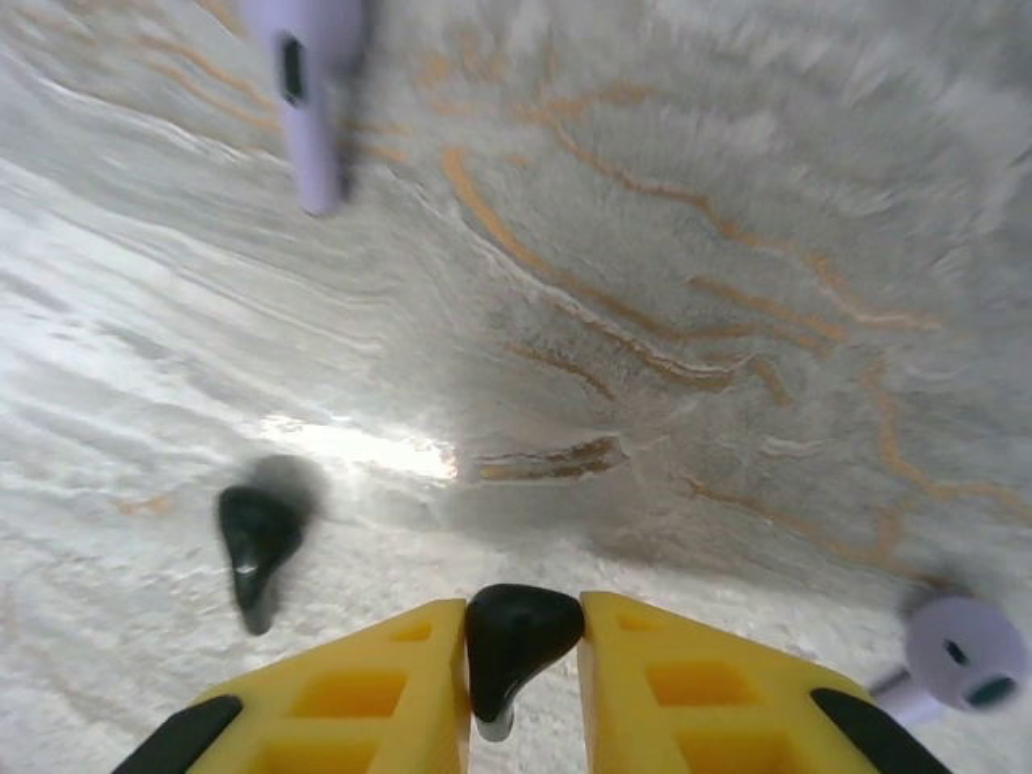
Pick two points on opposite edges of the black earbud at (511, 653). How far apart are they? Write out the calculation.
Real span ≈ 1.3 cm
Opposite edges: (465, 618), (538, 674)
Span in pixels = √((538 - 465)² + (674 - 618)²) = 92 px
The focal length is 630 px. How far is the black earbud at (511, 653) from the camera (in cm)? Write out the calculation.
Depth = focal length · real span / span in pixels = 630 · 1.3 / 92 = 8.9 cm
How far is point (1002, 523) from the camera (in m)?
0.092
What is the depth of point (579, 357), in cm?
9.6
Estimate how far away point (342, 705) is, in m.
0.073
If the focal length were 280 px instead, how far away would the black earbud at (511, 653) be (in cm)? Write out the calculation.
Depth = focal length · real span / span in pixels = 280 · 1.3 / 92 = 4.0 cm
